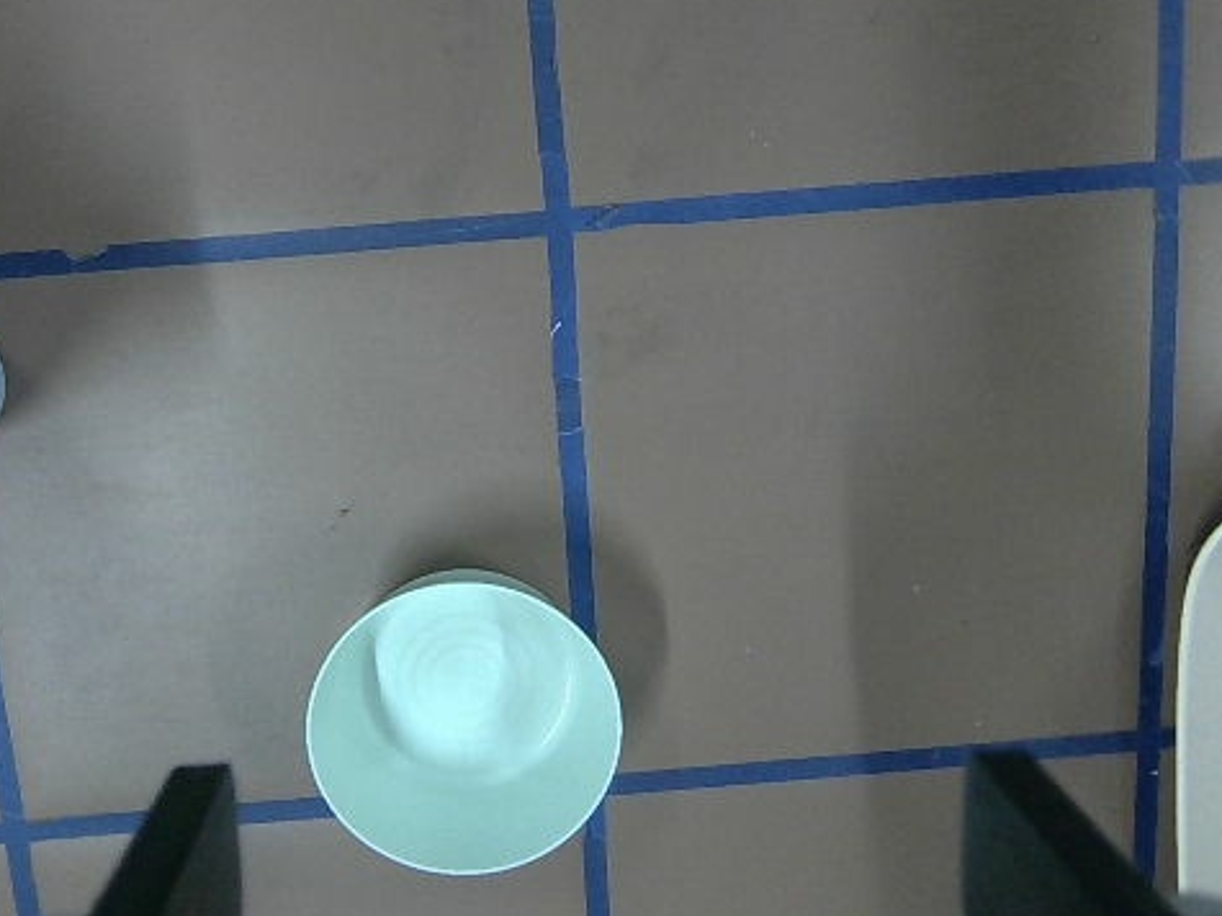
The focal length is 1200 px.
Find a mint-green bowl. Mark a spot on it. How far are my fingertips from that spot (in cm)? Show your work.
Where the fingertips would meet: at (592, 783), depth ≈ 16.0 cm
Mint-green bowl: at (466, 724), depth ≈ 49.5 cm
Ahead = object depth − fingertip depth = 49.5 − 16.0 = 33.5 cm
Right of the fingertips ≈ -2.7 cm
Down from the fingertips ≈ 9.6 cm
Total distance = √(ahead² + right² + down²) = √(33.5² + (-2.7)² + 9.6²) = 35.0 cm
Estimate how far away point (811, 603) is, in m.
0.489
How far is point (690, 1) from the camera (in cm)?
44.4
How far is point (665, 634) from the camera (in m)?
0.490
